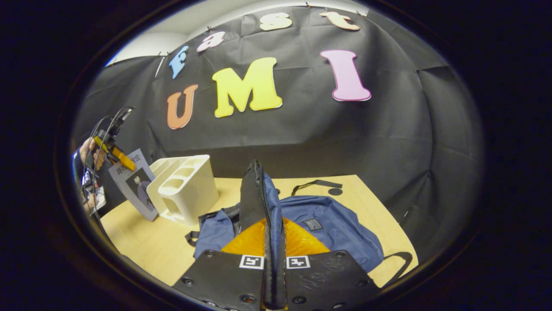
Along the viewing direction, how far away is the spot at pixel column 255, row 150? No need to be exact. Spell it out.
Sixty-four centimetres.
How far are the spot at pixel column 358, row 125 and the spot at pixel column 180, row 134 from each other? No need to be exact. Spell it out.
One hundred centimetres.
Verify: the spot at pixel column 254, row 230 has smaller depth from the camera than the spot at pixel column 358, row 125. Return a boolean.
True
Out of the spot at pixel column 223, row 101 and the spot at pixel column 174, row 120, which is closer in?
The spot at pixel column 223, row 101.
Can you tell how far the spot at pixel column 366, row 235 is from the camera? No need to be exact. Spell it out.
Twenty-one centimetres.
